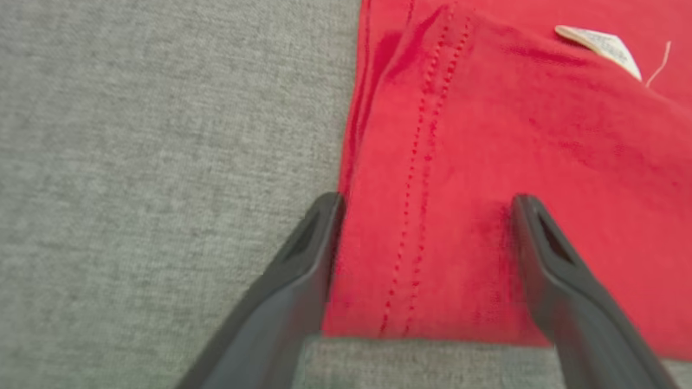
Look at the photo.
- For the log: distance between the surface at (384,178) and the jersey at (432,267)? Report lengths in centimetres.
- roughly 2.4 cm
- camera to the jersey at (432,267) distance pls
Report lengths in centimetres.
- Maybe 9.8 cm.
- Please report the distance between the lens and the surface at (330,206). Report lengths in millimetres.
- Around 97 mm.
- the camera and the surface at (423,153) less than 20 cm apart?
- Yes.
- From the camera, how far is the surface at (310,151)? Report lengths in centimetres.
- About 10.5 cm from the camera.
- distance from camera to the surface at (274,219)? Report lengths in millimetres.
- It's roughly 98 mm from the lens.
